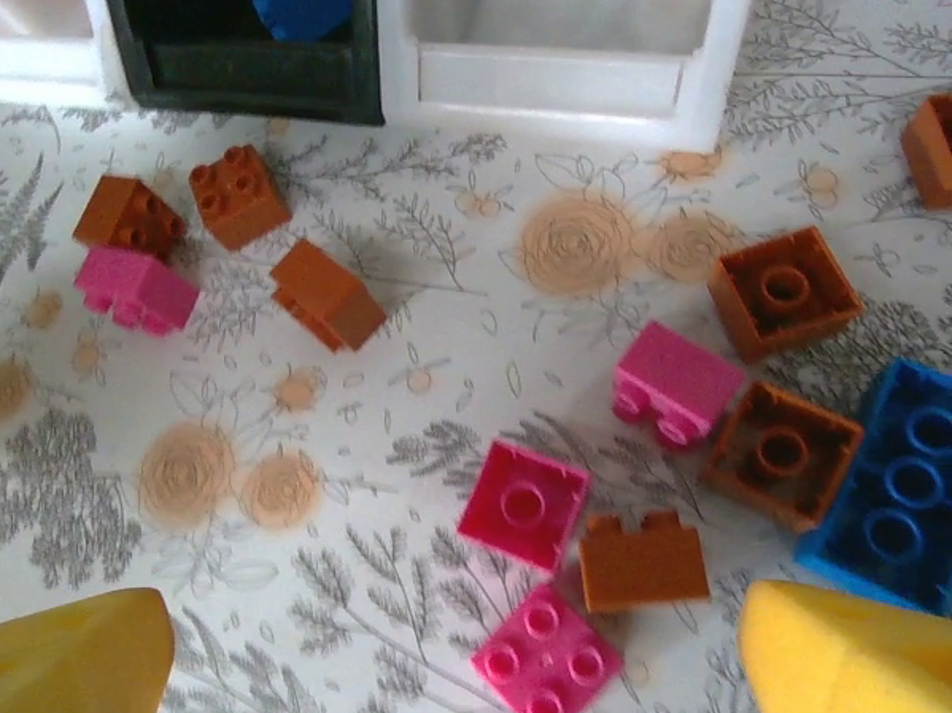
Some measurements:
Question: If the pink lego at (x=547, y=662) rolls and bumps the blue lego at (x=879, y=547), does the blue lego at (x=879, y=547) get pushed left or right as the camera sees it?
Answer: right

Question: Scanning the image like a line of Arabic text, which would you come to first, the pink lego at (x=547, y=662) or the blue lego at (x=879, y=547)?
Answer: the blue lego

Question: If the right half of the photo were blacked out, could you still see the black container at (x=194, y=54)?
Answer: yes

